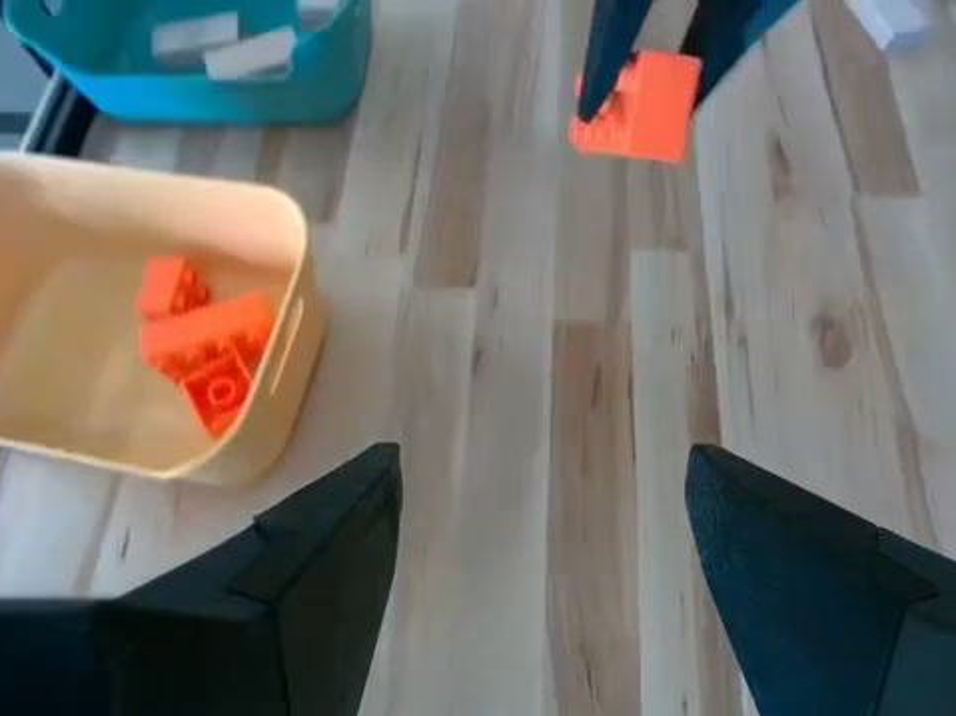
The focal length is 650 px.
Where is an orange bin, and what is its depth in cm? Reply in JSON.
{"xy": [92, 318], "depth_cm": 37.2}
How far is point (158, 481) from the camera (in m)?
0.34
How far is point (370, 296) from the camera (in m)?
0.38
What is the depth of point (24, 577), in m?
0.32
